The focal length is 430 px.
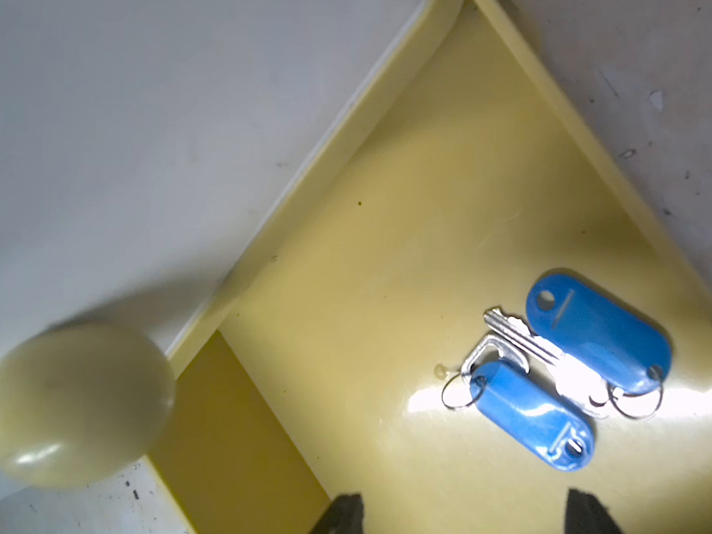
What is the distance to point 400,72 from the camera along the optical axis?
9.3 centimetres

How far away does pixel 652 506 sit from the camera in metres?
0.129

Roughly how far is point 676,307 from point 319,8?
124 mm

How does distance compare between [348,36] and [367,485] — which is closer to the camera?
[348,36]

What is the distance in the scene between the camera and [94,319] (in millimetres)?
105

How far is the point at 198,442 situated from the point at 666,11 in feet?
0.743

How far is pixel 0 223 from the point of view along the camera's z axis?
3.09 inches

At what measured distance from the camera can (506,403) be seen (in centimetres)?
15.1

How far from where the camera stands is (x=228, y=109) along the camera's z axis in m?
0.081

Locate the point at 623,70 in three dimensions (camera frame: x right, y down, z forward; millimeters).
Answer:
(80, -55, 116)

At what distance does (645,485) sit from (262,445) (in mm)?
167

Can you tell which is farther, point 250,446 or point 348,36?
point 250,446

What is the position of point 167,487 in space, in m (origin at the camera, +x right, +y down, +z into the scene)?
(-0.071, 0.081, 0.187)

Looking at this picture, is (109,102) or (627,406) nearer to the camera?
(109,102)

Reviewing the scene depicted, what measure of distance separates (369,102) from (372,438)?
14.9 centimetres

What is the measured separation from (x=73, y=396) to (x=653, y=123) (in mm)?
152

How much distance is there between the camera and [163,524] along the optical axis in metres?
0.328

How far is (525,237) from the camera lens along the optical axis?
0.463 ft

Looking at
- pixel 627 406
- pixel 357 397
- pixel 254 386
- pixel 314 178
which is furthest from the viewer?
pixel 254 386

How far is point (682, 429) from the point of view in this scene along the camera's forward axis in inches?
4.73

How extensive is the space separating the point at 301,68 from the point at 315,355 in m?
0.145

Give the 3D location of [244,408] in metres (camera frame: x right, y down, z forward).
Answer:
(-0.050, 0.063, 0.222)

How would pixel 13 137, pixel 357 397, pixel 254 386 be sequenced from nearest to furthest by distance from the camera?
1. pixel 13 137
2. pixel 357 397
3. pixel 254 386
